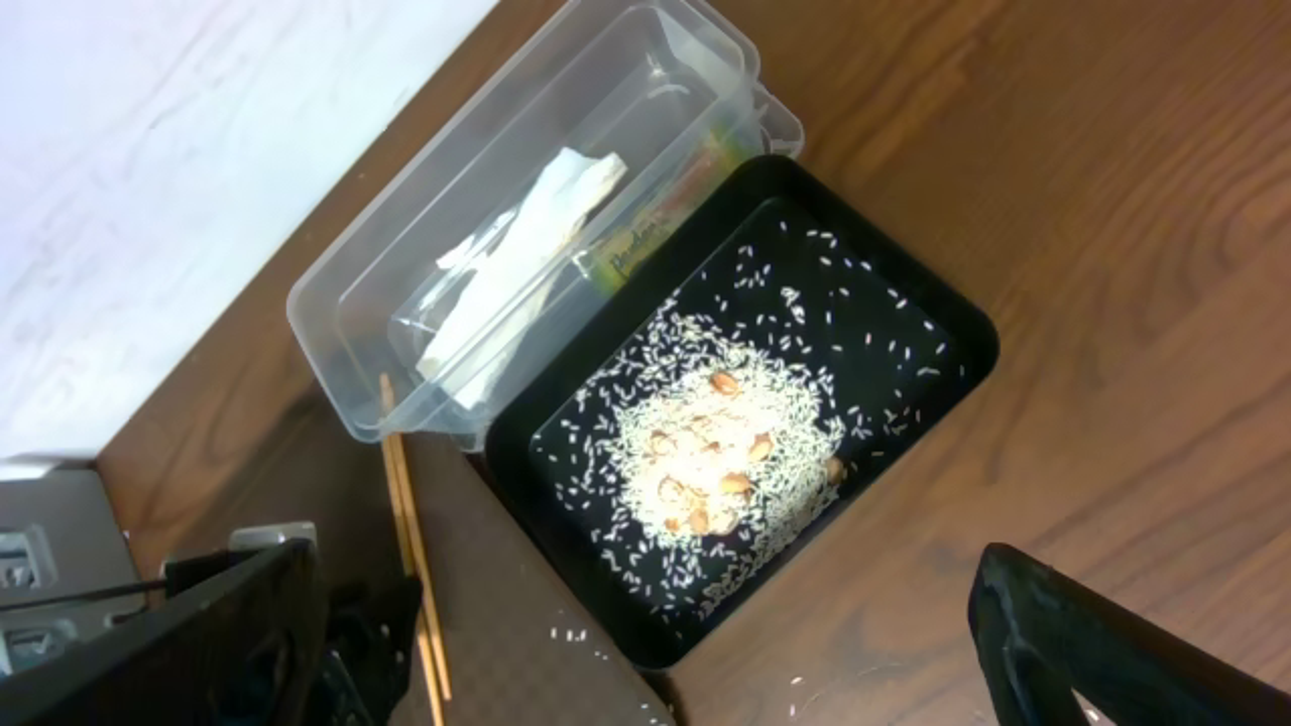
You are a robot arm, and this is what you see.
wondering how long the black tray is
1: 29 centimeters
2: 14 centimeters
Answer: 1
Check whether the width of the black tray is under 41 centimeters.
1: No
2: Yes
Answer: 2
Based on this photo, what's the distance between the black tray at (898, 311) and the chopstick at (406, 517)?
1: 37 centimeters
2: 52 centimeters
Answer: 1
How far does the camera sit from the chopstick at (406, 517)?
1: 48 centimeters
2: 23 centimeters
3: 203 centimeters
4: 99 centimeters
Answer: 1
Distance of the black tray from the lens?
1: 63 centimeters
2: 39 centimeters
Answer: 2
